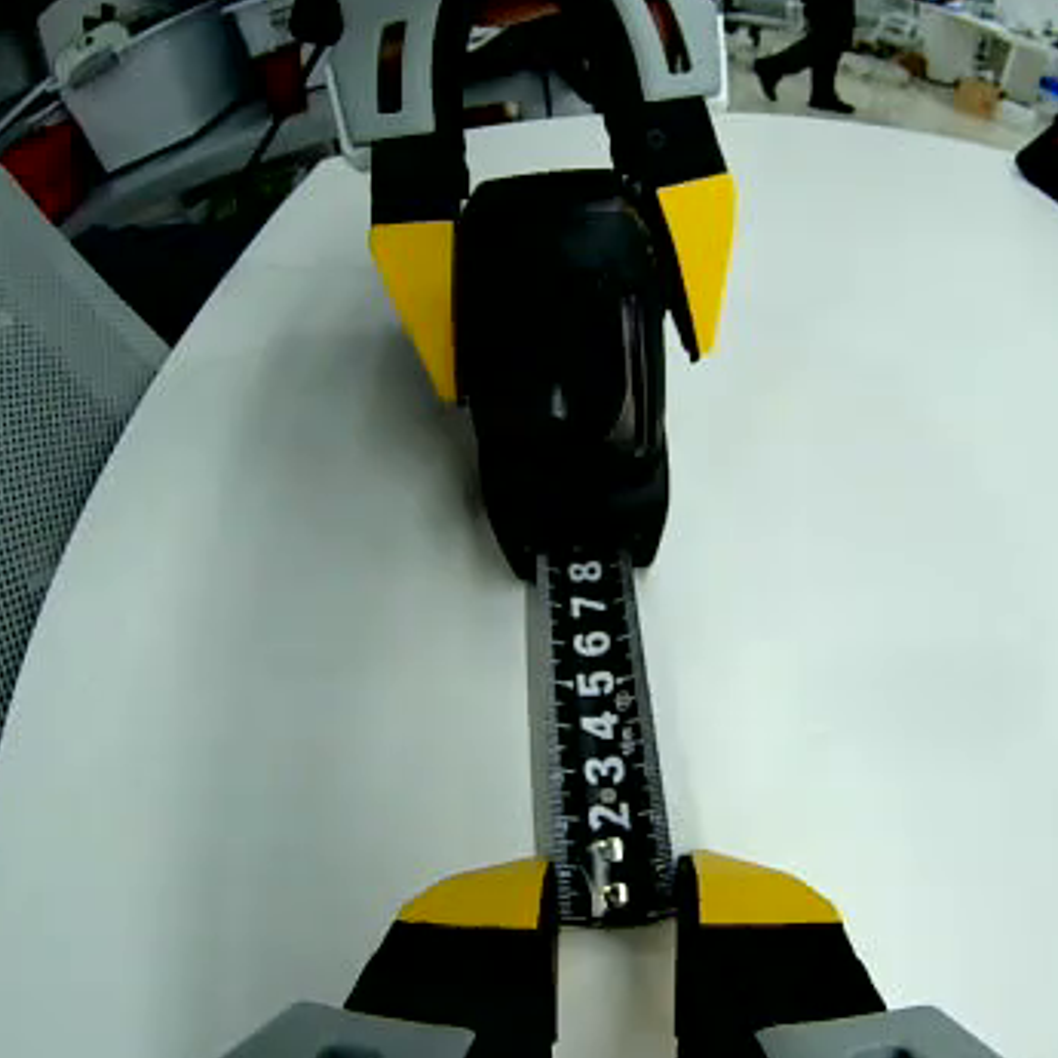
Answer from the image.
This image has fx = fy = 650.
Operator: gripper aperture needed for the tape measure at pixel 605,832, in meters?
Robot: Maybe 0.025 m.
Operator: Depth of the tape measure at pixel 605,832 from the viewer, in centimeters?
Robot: Its depth is about 11.8 cm.
